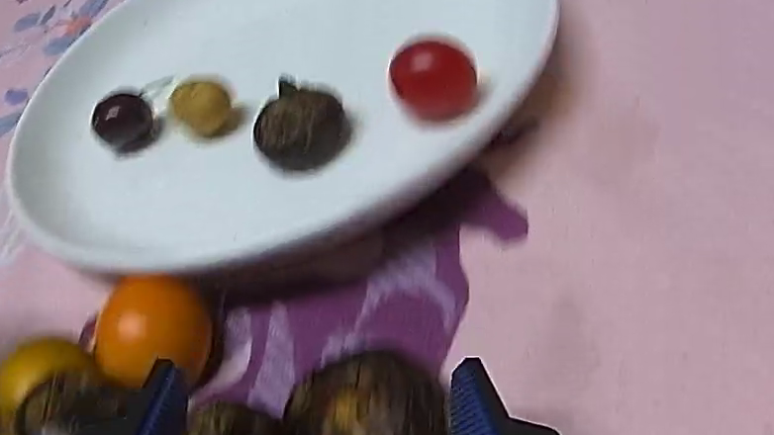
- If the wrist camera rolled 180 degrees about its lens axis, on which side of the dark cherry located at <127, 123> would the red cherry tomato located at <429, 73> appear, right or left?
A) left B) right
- A
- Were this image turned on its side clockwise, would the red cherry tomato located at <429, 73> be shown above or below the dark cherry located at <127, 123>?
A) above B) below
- B
